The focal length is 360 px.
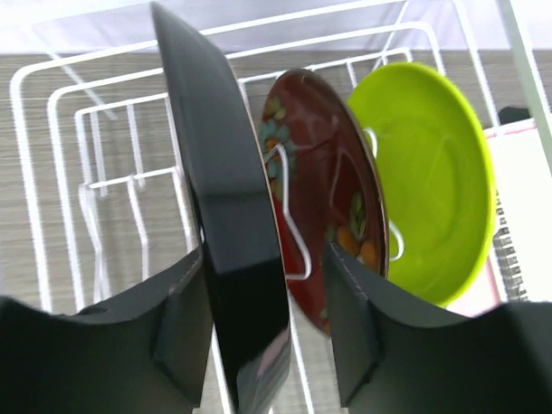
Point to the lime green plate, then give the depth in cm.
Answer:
(429,179), 20.7 cm

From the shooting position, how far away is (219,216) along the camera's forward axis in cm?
8.8

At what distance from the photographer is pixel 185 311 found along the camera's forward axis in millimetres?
92

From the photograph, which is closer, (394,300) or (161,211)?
(394,300)

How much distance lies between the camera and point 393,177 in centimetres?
23.0

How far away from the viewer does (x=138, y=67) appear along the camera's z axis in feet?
0.996

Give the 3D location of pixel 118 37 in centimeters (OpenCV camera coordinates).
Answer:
(-13.0, -14.1, 29.1)

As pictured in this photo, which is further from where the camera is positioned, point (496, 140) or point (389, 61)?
point (389, 61)

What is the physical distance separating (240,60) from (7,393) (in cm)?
30.6

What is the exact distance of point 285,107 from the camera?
21.6cm

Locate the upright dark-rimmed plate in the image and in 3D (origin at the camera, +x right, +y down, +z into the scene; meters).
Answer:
(225,242), at (-0.012, 0.009, 0.088)

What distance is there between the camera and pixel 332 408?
0.280 metres

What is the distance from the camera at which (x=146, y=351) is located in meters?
0.066

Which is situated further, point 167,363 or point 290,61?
point 290,61

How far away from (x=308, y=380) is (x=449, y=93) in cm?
23.0

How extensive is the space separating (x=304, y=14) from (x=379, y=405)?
0.255 metres

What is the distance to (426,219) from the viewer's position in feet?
0.687

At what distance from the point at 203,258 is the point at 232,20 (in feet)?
0.806

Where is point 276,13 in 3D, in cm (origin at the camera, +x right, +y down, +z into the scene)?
(0.0, -14.7, 26.6)
